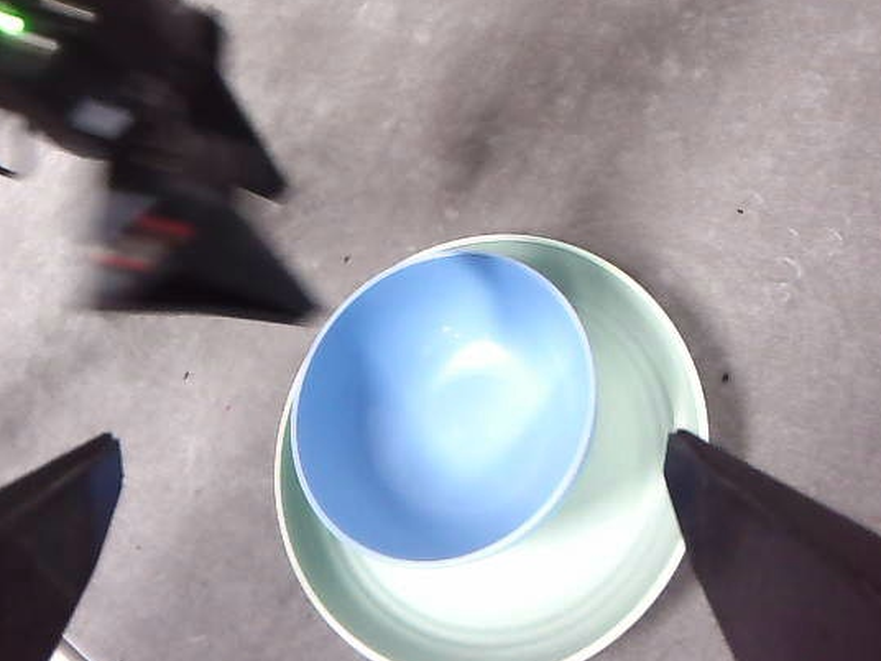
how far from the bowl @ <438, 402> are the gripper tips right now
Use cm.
24.6cm.

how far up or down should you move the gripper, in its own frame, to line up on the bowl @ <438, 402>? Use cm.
Down by 11.8cm.

